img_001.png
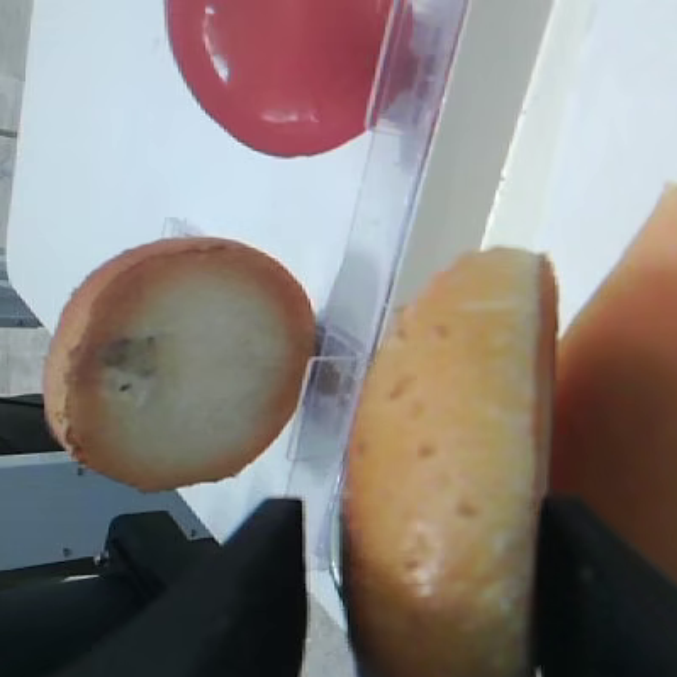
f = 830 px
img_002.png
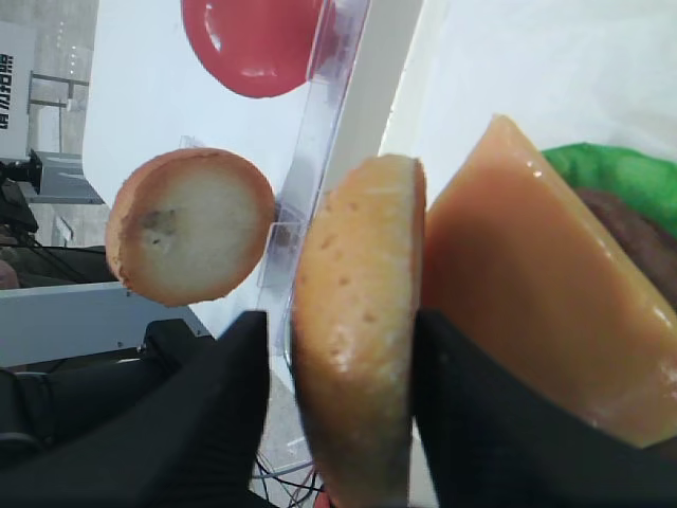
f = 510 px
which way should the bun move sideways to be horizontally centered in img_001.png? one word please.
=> Right.
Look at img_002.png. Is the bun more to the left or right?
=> Left.
